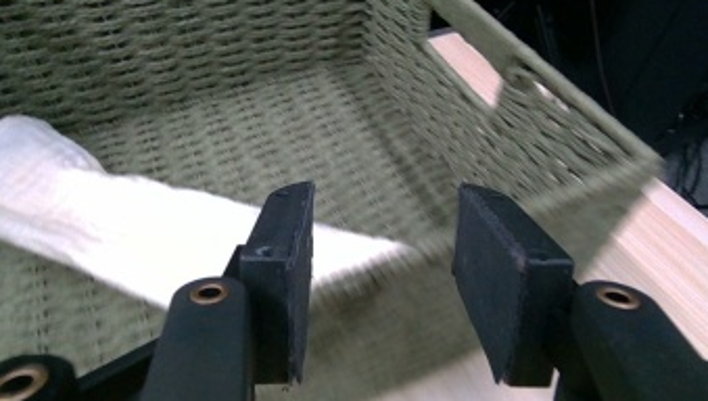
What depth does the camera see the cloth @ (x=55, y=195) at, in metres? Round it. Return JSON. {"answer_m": 0.26}
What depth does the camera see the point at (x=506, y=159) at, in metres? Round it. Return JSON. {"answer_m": 0.25}
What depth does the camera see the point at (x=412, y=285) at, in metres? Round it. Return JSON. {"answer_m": 0.15}
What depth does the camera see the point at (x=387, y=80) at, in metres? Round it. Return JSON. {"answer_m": 0.36}
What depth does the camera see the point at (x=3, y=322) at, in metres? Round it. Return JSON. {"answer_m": 0.24}
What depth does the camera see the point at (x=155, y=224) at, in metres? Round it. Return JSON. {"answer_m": 0.26}
